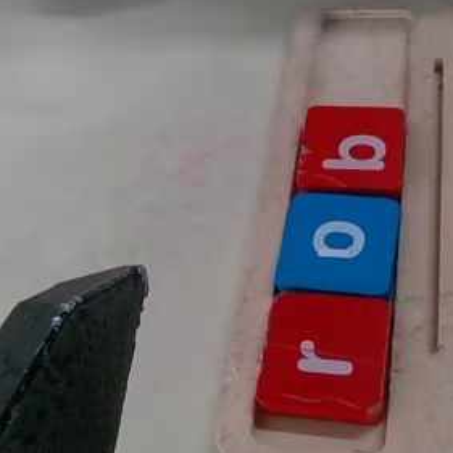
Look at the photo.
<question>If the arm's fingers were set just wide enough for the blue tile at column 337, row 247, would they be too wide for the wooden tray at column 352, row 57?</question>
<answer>no</answer>
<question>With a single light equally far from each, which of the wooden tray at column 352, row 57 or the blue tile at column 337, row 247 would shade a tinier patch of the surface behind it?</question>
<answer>the blue tile</answer>
